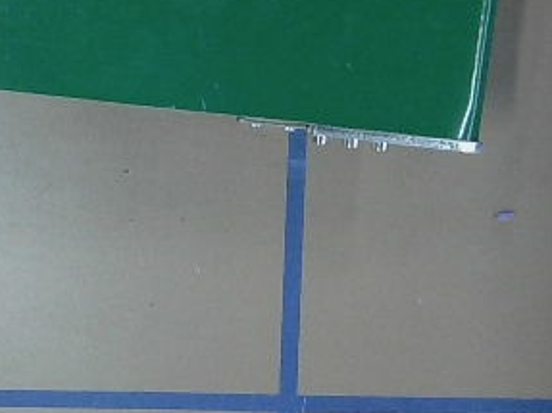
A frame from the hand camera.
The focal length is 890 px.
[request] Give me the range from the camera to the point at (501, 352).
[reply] 51.9 cm
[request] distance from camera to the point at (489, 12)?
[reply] 41.0 cm
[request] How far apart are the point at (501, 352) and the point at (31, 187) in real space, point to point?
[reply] 27.7 cm
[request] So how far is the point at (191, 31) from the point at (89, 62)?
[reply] 4.9 cm
